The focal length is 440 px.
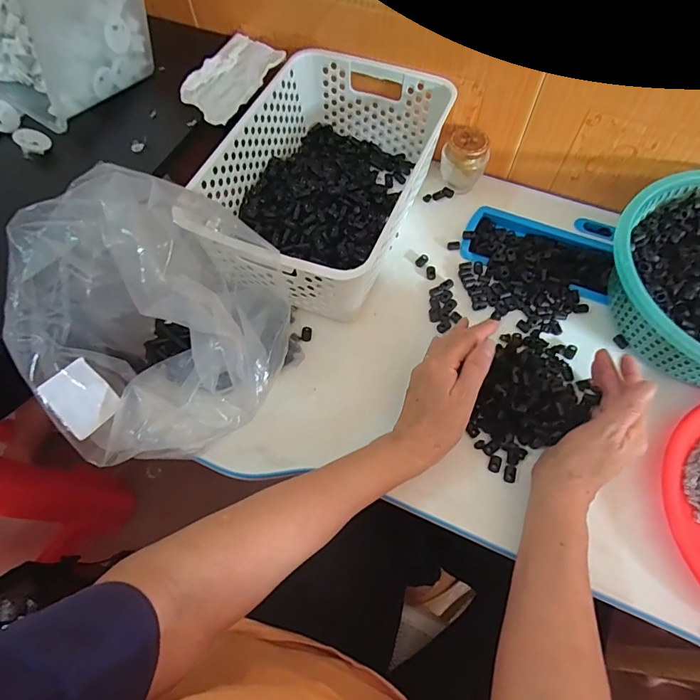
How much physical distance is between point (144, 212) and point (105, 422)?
0.204 meters

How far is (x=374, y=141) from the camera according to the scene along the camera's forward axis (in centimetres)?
63.3

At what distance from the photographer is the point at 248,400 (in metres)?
0.367

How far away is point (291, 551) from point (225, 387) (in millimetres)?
136

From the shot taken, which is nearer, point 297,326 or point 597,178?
point 297,326

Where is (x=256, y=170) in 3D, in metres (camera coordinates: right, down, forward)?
(-0.115, -0.222, 0.549)

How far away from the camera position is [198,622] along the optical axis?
0.300 m

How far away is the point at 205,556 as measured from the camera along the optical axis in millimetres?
303

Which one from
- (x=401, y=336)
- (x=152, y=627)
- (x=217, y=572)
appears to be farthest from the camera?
(x=401, y=336)

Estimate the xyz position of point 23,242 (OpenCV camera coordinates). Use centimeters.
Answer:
(-26.2, -8.6, 35.7)

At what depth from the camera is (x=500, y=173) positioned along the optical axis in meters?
0.608

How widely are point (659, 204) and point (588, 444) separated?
0.307 meters

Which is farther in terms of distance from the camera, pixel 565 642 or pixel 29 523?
pixel 29 523

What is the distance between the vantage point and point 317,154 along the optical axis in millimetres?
615

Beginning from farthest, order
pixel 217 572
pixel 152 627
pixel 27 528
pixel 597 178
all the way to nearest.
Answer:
1. pixel 27 528
2. pixel 597 178
3. pixel 217 572
4. pixel 152 627

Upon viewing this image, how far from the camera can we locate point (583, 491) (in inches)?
14.07

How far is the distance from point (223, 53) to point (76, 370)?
17.60 inches

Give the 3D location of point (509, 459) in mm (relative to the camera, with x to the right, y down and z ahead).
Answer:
(152, 104, 423)

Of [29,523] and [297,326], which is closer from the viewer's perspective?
[297,326]

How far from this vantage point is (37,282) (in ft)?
1.217

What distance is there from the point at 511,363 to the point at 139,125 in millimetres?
548

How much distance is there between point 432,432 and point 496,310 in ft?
0.651

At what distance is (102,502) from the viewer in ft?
3.115
